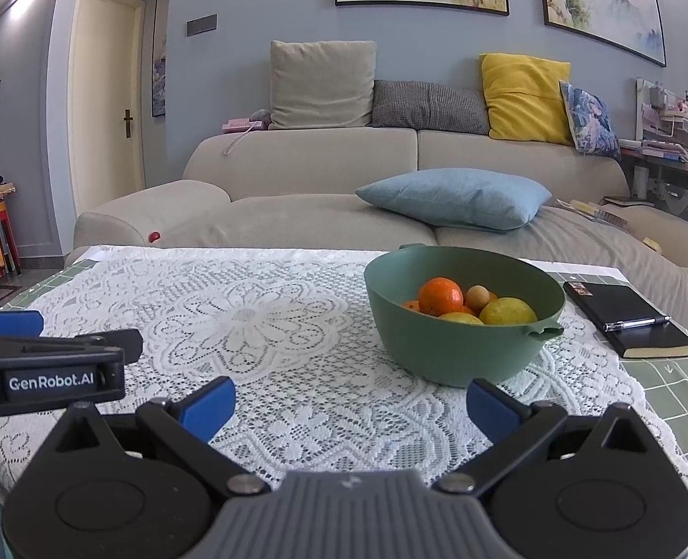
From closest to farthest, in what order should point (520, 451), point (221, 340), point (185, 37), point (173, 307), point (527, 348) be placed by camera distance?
point (520, 451) → point (527, 348) → point (221, 340) → point (173, 307) → point (185, 37)

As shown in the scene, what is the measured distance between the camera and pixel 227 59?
1.436 meters

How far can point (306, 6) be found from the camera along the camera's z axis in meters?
1.308

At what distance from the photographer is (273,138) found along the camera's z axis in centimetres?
139.7

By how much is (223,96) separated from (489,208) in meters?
1.373

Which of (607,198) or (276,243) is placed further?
(607,198)

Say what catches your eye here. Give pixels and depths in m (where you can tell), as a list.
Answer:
- yellow lemon [508, 311]: 0.316 m
- small tan fruit [478, 297]: 0.354 m
- beige sofa [310, 203]
- pen [636, 323]: 0.355 m
- green bowl [453, 356]: 0.272 m

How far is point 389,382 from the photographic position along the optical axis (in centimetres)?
31.6

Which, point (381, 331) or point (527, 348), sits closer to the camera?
point (527, 348)

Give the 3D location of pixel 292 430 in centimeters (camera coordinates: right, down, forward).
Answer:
(-4.0, 11.7, 26.0)

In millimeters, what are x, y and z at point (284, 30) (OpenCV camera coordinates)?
(-282, -1158, 1362)

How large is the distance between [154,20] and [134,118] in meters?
0.935

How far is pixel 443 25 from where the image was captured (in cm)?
126.8

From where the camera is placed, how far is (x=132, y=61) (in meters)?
2.331

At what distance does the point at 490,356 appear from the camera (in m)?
0.262

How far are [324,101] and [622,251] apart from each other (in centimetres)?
122.4

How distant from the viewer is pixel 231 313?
442mm

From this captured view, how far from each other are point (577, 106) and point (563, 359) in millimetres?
1401
